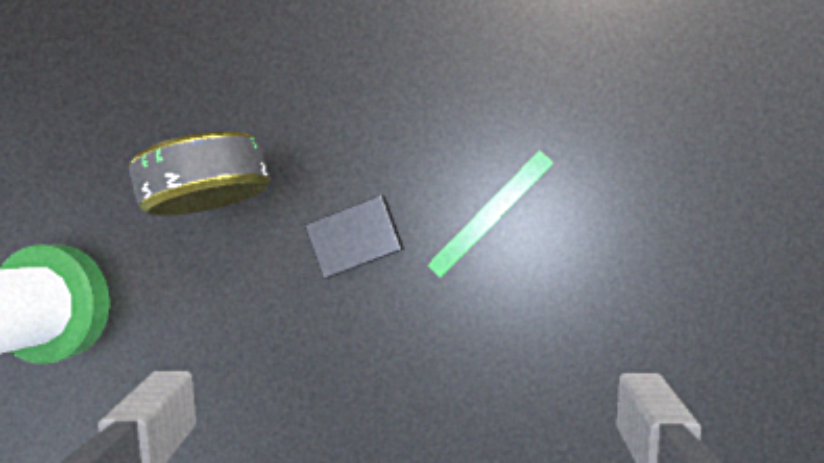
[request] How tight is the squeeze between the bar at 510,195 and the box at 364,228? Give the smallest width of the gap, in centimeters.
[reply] 2.1 centimetres.
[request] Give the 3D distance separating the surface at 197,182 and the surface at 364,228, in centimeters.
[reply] 11.2 centimetres.
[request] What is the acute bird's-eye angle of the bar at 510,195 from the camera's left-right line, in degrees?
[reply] 45 degrees.
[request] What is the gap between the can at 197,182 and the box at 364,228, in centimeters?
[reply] 3.7 centimetres.
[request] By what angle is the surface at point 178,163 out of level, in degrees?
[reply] 13 degrees.
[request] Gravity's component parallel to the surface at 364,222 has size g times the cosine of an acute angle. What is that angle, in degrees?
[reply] 90 degrees.
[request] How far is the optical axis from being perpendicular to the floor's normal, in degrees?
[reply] 78 degrees.
